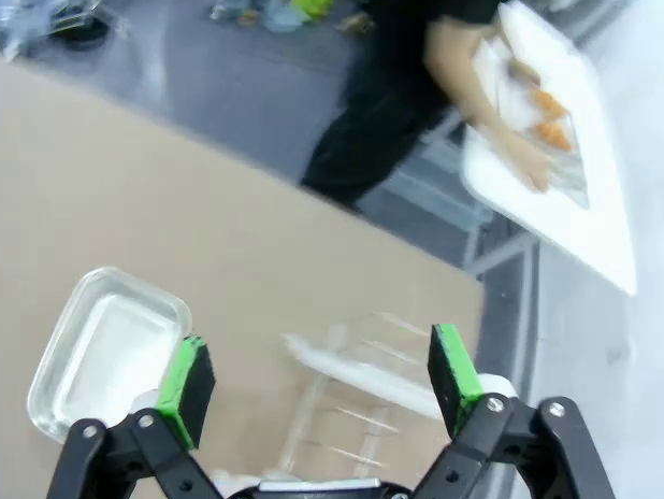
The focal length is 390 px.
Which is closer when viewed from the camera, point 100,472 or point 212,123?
point 100,472

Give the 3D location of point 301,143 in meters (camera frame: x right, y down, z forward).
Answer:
(-0.142, -0.492, 1.763)

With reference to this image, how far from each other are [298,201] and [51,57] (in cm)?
197.9

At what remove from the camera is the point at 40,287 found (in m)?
0.380

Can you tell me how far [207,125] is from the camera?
1661mm

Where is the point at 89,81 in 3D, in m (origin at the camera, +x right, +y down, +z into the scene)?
(-1.222, -0.849, 1.570)

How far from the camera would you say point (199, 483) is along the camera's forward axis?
0.069 metres

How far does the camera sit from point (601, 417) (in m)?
1.081

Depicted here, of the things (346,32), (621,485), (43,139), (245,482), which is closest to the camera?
(245,482)

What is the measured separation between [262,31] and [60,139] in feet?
6.495

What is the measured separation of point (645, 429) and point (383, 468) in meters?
1.092

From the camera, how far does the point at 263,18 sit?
2094mm

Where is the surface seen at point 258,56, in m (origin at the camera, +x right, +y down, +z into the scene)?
(-0.410, -1.072, 1.963)

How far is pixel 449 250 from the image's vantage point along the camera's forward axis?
1740mm

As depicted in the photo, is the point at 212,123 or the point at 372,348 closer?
the point at 372,348

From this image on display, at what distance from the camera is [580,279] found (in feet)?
5.019

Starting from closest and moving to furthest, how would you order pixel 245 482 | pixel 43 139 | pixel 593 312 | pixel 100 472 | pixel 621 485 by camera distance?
1. pixel 100 472
2. pixel 245 482
3. pixel 43 139
4. pixel 621 485
5. pixel 593 312

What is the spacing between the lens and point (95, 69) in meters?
1.605

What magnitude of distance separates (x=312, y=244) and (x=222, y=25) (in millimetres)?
2123

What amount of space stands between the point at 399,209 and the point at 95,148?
1.423m

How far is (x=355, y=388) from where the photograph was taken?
0.446 metres

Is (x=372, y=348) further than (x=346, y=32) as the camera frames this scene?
No

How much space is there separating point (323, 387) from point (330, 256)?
0.169 meters
